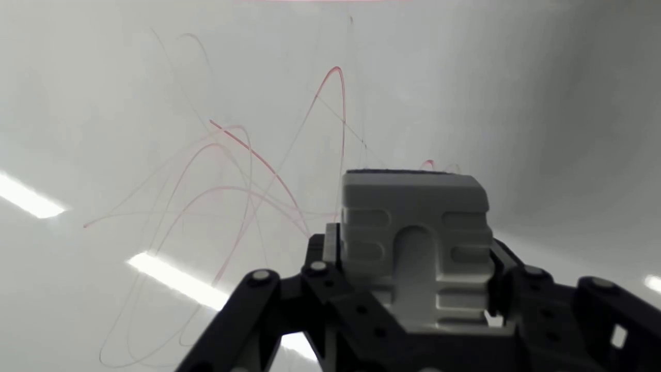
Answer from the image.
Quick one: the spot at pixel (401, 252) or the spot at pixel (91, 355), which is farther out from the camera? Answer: the spot at pixel (91, 355)
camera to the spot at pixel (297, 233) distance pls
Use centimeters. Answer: 31.5 cm
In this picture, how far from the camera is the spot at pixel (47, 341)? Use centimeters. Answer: 46.2 cm
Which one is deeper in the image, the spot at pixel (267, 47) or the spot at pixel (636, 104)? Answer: the spot at pixel (267, 47)
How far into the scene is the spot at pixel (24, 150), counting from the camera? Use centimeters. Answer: 40.5 cm
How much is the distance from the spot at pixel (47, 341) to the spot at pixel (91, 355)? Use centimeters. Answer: 7.4 cm
